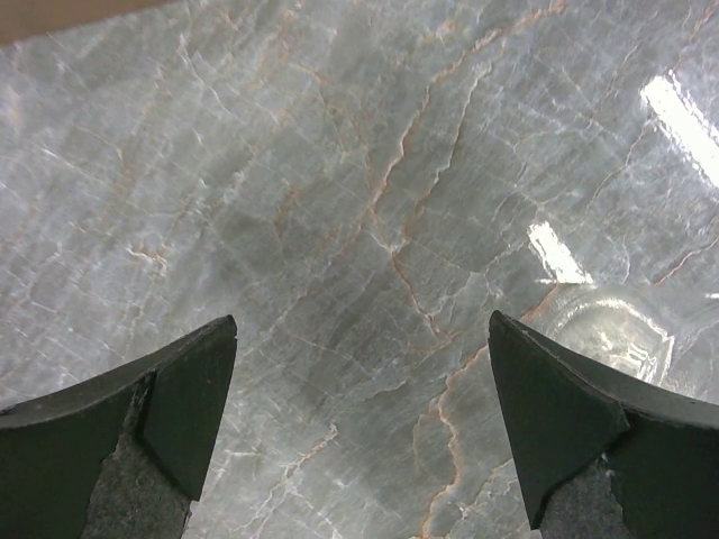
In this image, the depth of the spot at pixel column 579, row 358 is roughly 10.6 cm.
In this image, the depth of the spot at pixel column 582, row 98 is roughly 20.2 cm.
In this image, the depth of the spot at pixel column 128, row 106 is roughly 21.4 cm.
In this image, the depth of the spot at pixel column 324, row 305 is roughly 20.9 cm.
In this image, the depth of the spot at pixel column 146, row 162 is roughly 21.3 cm.
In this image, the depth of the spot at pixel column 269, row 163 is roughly 21.0 cm.
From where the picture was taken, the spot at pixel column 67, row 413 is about 7.2 cm away.
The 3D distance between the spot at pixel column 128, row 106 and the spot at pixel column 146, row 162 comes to 2.9 cm.
